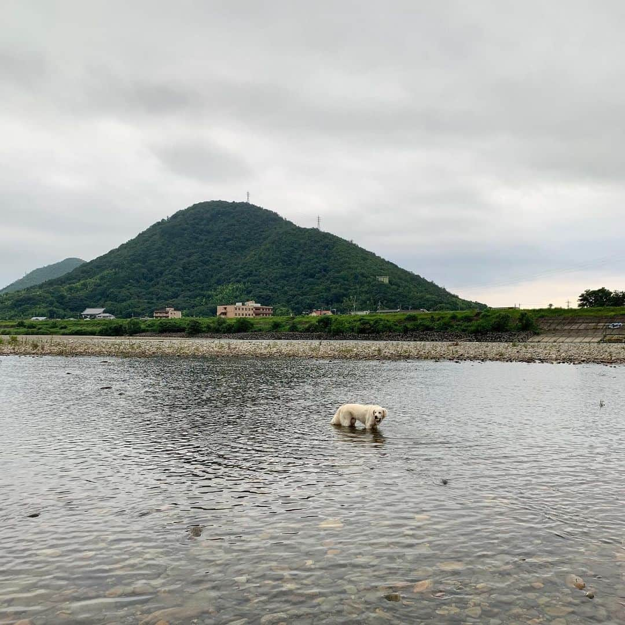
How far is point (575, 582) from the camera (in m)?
7.13
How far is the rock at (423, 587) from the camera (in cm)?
703.9
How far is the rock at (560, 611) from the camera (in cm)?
644.5
